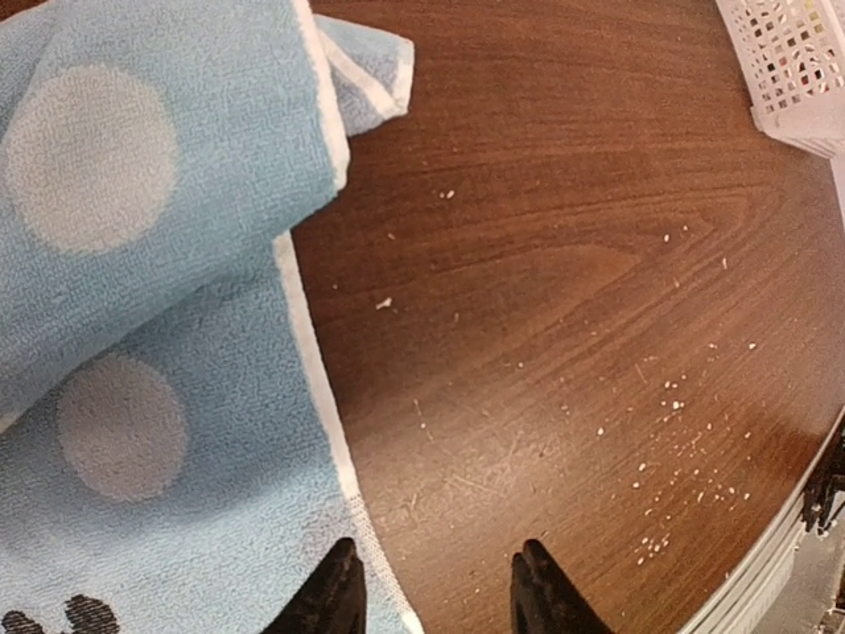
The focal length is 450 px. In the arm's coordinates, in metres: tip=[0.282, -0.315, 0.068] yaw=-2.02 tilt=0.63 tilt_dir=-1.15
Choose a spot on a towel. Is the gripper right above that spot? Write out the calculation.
Towel: pixel (180, 485)
Spot straight below the gripper: (365, 489)
Error right in the picture ~ -0.063 m
Error up in the picture ~ 0.005 m
Picture right, in the arm's axes = (cos(yaw), sin(yaw)) = (cos(-2.02), sin(-2.02)) = (-0.434, -0.901)
Picture up, in the arm's axes = (-sin(yaw), cos(yaw)) = (0.901, -0.434)
Move = error right * picture right + error up * picture up = -0.063 * (-0.434, -0.901) + 0.005 * (0.901, -0.434) = (0.032, 0.055) m
New position = tip + move = (0.282, -0.315) + (0.032, 0.055) = (0.314, -0.260) m
Length of the move = sqrt(0.032**2 + 0.055**2) = 0.064 m
Lined up (within 0.02 m)? 0.064 >= 0.02, so no
